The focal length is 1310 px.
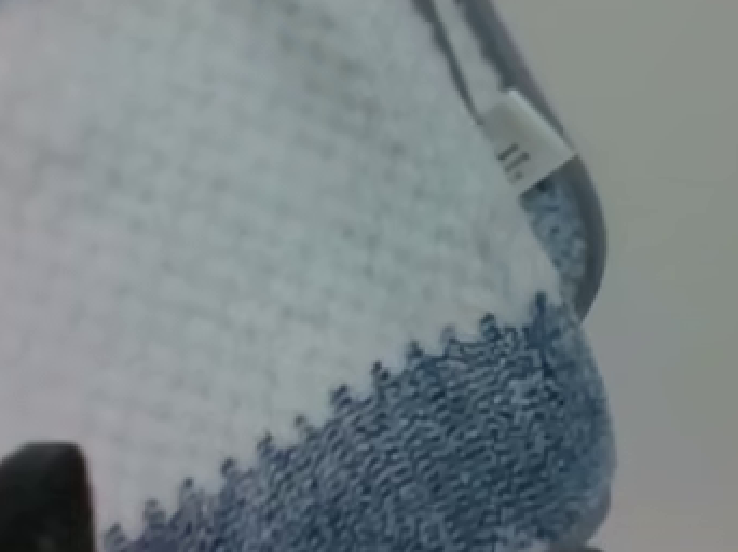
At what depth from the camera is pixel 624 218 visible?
1.031 feet

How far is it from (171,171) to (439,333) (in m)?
0.061

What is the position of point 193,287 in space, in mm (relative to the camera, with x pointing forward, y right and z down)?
(253, -33, 2)

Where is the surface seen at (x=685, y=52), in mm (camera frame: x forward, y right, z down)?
(317, 78, -55)

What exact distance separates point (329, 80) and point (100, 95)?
4.2 centimetres

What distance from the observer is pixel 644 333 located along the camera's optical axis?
0.319m

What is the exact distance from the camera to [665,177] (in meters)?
0.318

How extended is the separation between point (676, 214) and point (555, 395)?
0.076m

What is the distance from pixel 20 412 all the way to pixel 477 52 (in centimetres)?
12.0

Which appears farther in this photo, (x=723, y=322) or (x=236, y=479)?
(x=723, y=322)

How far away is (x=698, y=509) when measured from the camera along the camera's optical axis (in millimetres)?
329

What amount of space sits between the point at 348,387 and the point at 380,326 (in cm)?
1.4

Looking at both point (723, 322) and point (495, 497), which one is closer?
point (495, 497)

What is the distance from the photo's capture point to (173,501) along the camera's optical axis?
0.843 ft

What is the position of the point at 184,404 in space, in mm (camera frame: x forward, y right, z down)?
(256, -34, 24)

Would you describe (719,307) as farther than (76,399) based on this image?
Yes

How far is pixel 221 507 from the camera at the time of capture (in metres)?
0.259

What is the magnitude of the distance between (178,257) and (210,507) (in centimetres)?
4.8

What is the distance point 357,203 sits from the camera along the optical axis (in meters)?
0.257

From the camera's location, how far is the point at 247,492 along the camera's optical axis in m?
0.260

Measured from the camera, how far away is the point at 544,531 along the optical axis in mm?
271
